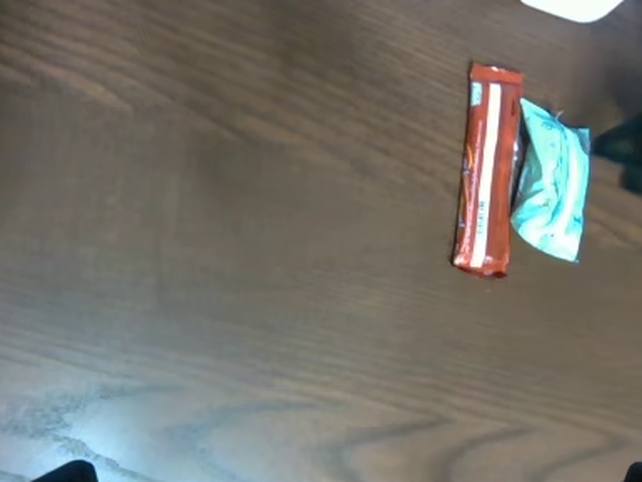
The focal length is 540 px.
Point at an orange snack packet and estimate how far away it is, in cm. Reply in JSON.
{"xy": [496, 84], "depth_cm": 45.3}
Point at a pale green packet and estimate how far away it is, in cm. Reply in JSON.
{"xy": [556, 172], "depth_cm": 45.2}
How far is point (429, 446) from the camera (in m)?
0.449
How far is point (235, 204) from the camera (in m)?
0.397
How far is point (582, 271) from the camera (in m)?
0.495
